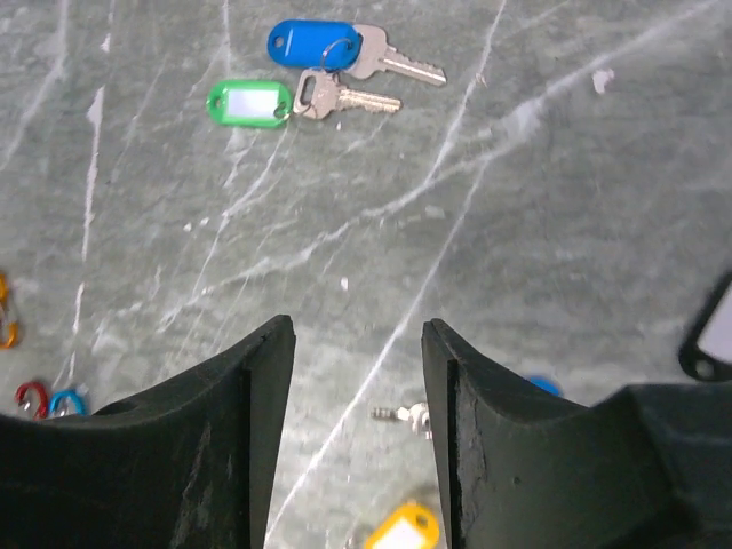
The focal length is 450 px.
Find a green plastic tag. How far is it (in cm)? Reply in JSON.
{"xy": [255, 103], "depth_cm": 22.4}
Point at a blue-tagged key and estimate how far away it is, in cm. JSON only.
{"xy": [301, 42], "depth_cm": 21.5}
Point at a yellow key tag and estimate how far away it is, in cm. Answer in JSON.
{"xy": [413, 526], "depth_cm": 20.0}
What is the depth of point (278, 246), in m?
0.226
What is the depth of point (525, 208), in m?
0.194
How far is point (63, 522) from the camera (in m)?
0.044
